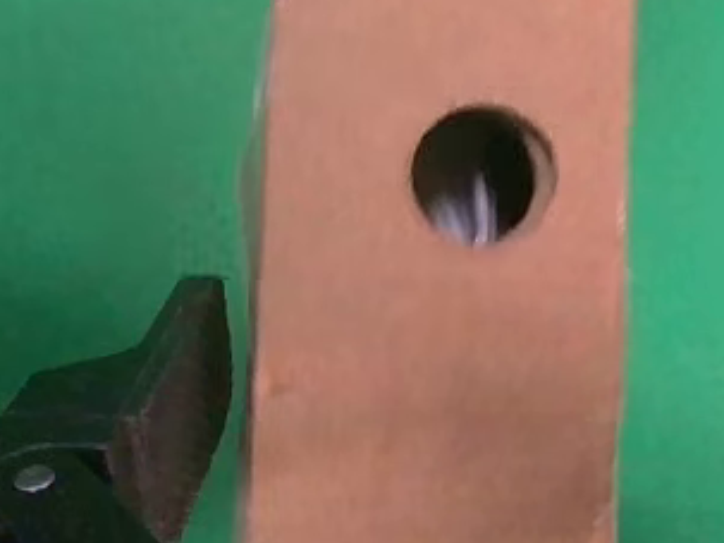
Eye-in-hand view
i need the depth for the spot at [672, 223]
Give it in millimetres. Approximately 406 mm
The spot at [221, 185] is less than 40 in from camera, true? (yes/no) Yes
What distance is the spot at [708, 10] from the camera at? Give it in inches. Approximately 16 in
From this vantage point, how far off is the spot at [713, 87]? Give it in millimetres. Approximately 406 mm
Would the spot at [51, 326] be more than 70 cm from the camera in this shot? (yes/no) No
